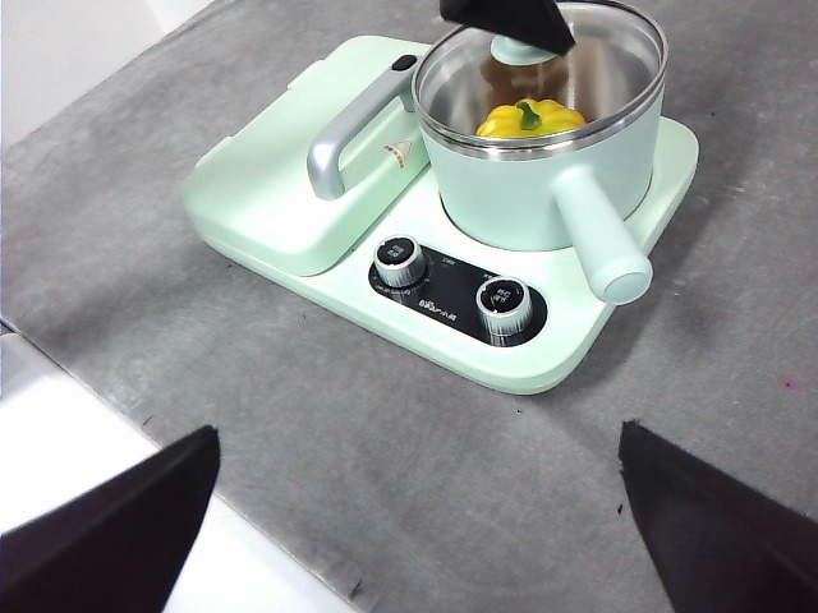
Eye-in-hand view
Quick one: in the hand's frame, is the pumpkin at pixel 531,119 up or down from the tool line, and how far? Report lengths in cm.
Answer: up: 4.8 centimeters
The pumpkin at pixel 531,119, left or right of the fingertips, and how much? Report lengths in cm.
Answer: right: 7.4 centimeters
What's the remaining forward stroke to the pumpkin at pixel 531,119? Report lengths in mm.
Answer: 299 millimeters
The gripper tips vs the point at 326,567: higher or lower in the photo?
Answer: higher
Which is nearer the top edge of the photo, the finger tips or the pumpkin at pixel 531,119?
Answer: the pumpkin at pixel 531,119
